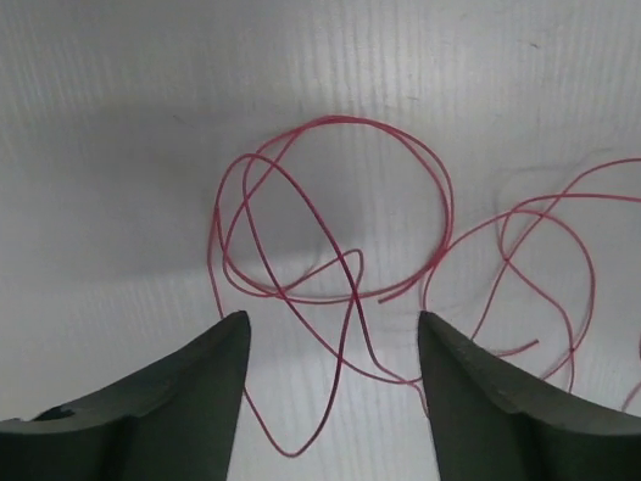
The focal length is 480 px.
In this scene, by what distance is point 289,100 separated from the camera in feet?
0.53

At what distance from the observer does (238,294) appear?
0.18 m

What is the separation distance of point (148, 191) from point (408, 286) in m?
0.10

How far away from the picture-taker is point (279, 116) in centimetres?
16.2

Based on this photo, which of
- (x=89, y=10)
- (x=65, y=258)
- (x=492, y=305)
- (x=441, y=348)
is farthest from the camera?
(x=492, y=305)

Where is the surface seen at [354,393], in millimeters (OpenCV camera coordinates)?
(14, 69, 207)

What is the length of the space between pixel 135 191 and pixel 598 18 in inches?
6.71

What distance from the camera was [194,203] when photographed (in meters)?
0.17

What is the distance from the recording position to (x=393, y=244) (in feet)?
0.60

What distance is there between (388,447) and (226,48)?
7.29 inches

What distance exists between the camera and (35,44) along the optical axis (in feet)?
0.48

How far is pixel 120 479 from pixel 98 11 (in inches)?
5.39

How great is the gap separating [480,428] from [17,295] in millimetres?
167

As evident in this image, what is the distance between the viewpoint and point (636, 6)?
0.537 feet

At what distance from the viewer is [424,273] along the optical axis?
18.9 centimetres

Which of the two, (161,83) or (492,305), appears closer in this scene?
(161,83)

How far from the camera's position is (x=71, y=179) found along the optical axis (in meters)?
0.16

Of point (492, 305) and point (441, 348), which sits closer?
point (441, 348)

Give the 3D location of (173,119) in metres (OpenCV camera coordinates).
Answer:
(-0.049, -0.039, 0.158)

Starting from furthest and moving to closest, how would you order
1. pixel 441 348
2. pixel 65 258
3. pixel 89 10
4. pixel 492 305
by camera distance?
pixel 492 305 > pixel 65 258 > pixel 89 10 > pixel 441 348

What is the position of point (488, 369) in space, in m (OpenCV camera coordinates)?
(0.033, 0.026, 0.093)

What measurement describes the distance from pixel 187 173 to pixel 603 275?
0.575ft

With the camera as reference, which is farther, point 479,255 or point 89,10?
point 479,255
